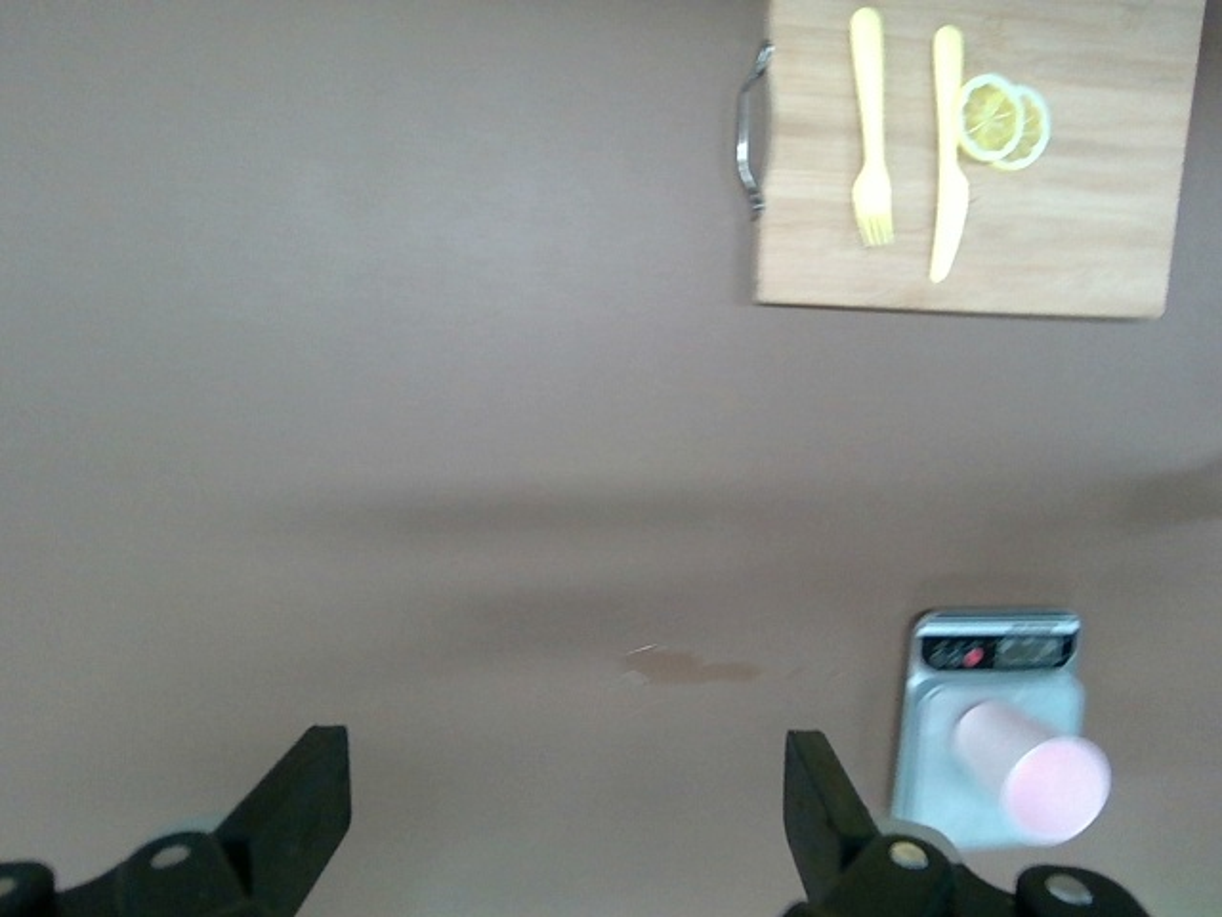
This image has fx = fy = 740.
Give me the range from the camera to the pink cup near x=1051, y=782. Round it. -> It's 52 centimeters away.
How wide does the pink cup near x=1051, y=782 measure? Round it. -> I'd put it at 6 centimeters.
